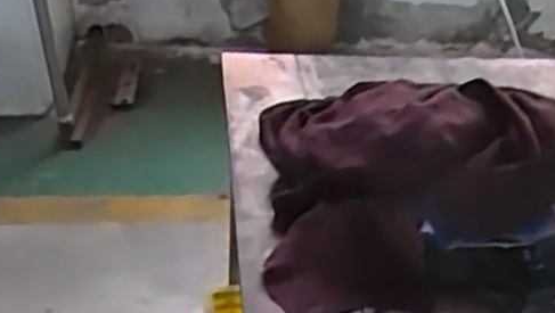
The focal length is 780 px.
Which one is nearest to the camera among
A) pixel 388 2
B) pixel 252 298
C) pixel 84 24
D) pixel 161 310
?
pixel 252 298

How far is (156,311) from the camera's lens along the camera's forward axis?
5.104ft

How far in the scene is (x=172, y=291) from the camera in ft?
5.37

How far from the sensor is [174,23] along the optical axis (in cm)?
240.5

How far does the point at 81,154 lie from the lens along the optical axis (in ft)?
6.45

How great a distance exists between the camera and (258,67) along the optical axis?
1057 millimetres

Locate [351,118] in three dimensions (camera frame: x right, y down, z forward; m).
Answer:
(0.075, -0.038, 0.790)

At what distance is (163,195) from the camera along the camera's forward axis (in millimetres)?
1942

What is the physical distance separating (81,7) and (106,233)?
84.0cm

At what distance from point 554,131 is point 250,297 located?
334 mm

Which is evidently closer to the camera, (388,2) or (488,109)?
(488,109)

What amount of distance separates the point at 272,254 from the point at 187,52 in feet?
5.84

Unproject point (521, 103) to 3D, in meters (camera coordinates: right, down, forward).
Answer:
(0.244, -0.054, 0.769)

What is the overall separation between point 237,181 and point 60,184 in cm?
116.5

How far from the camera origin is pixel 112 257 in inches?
65.79

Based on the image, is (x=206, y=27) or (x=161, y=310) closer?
(x=161, y=310)

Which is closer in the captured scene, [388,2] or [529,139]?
[529,139]

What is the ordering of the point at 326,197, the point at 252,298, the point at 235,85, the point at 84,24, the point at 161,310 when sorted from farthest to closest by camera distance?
the point at 84,24, the point at 161,310, the point at 235,85, the point at 326,197, the point at 252,298

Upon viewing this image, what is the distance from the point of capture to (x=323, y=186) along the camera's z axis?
0.75m

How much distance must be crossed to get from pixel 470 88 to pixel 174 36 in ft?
5.73

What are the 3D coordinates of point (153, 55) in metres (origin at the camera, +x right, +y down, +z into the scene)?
(-0.378, -0.310, 2.412)

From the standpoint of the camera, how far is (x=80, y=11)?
2308 mm

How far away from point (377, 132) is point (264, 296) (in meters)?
0.20
